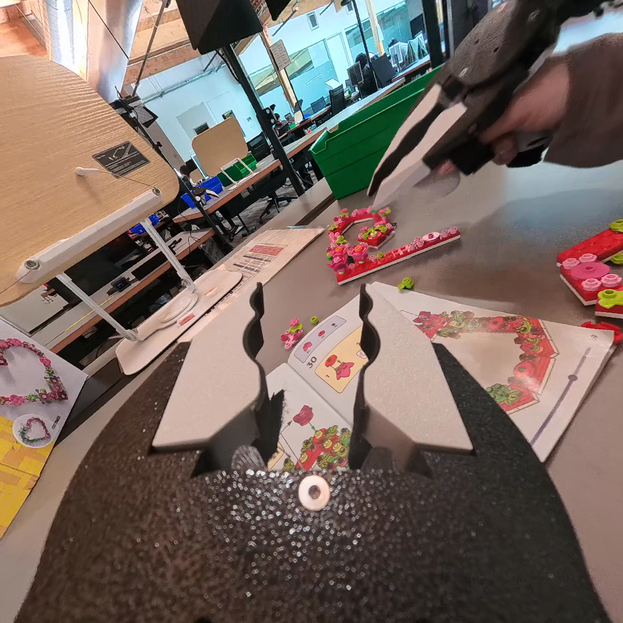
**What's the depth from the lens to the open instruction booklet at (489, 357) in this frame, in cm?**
15.9

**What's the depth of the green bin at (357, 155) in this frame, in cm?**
45.6

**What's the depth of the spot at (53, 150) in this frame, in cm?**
34.5

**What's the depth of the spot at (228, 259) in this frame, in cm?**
55.8

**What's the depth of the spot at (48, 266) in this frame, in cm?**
29.9

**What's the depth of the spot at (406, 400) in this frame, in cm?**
7.2

